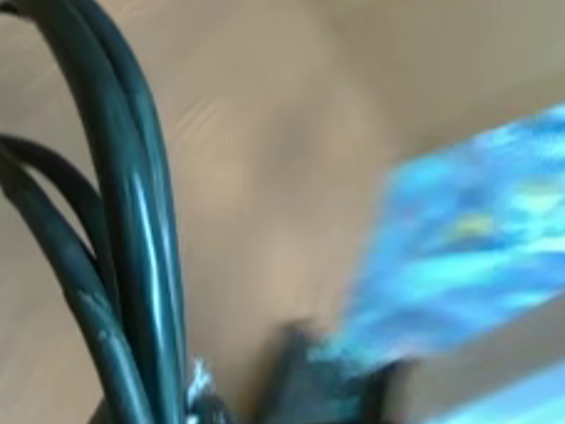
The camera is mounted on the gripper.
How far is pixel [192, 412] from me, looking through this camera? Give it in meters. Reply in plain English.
The depth of pixel [192, 412] is 0.084 m.
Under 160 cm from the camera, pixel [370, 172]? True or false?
True.
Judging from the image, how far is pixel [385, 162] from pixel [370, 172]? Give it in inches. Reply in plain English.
The actual distance between pixel [385, 162] and pixel [370, 172] is close to 2.1 in.
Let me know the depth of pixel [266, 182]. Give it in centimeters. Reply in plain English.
The estimated depth of pixel [266, 182] from the camera is 79.1 cm.
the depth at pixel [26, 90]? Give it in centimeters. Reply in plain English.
The estimated depth of pixel [26, 90] from the camera is 56.1 cm.
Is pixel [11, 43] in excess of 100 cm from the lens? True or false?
False.
